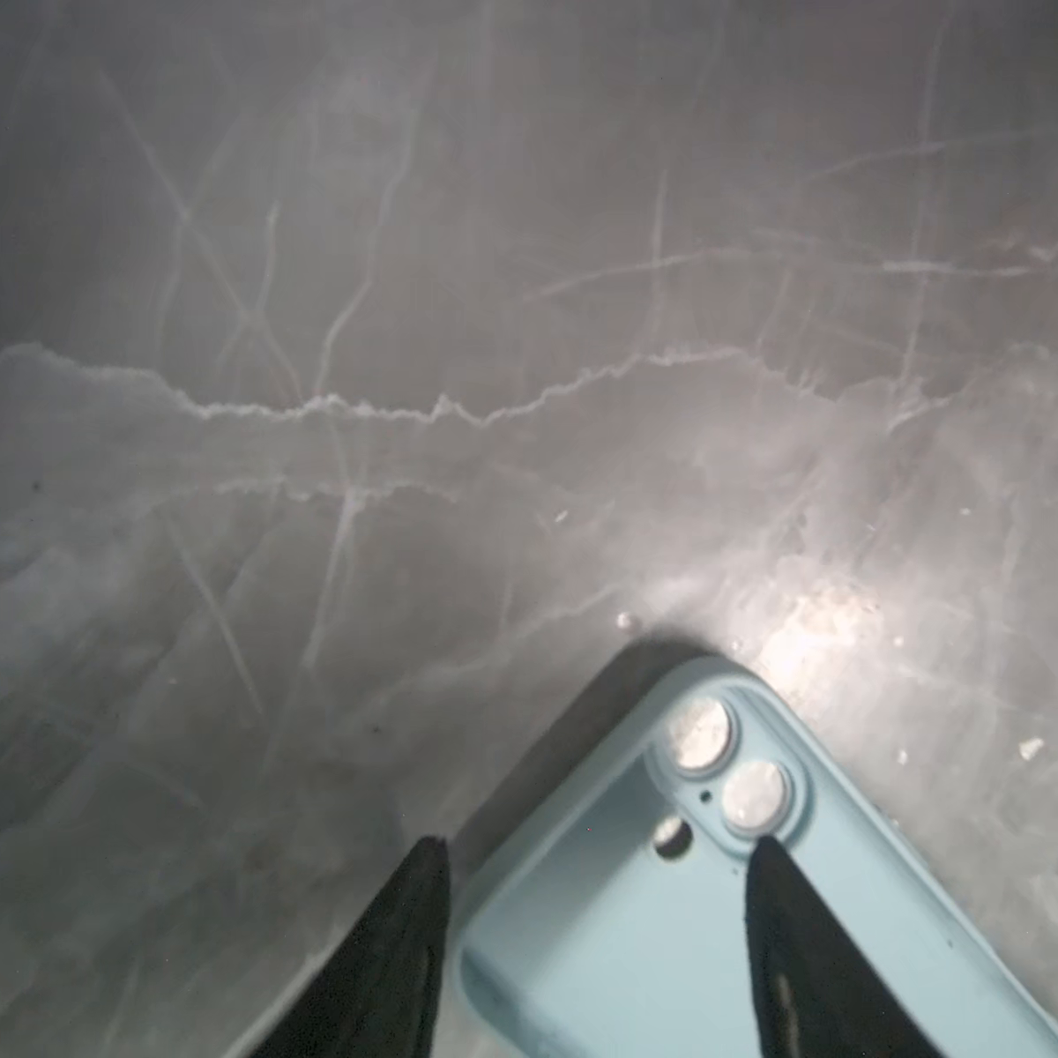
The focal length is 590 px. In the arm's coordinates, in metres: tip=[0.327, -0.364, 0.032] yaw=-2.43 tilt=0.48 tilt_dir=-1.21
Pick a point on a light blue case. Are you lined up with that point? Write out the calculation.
Light blue case: pixel (597, 953)
Spot straight below the gripper: (579, 821)
Error right in the image ≈ 0.004 m
Error up in the image ≈ -0.026 m
Image right, in the arm's axes = (cos(yaw), sin(yaw)) = (cos(-2.43), sin(-2.43)) = (-0.757, -0.653)
Image up, in the arm's axes = (-sin(yaw), cos(yaw)) = (0.653, -0.757)
Move = error right * image right + error up * image up = 0.004 * (-0.757, -0.653) + (-0.026) * (0.653, -0.757) = (-0.020, 0.017) m
Goal = tip + move = (0.327, -0.364) + (-0.020, 0.017) = (0.307, -0.347) m
Distance to move = sqrt((-0.020)^2 + 0.017^2) = 0.026 m
Lined up (within 0.02 m)? 0.026 >= 0.02, so no
